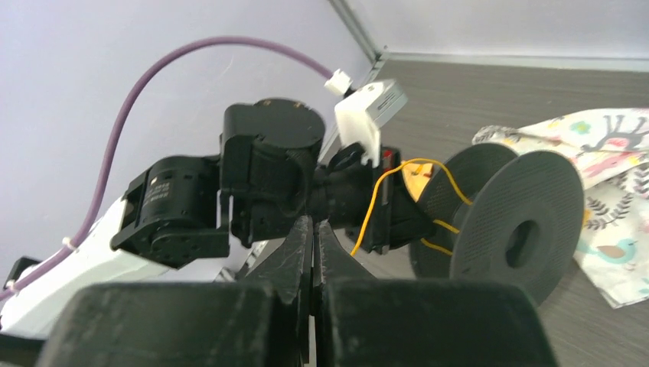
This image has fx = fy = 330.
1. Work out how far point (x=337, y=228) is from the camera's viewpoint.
~30.2 cm
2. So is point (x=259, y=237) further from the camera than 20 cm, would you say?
yes
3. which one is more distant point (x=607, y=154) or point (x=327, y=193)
point (x=607, y=154)
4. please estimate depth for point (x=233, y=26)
~69.9 cm
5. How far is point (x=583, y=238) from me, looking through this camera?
~44.3 cm
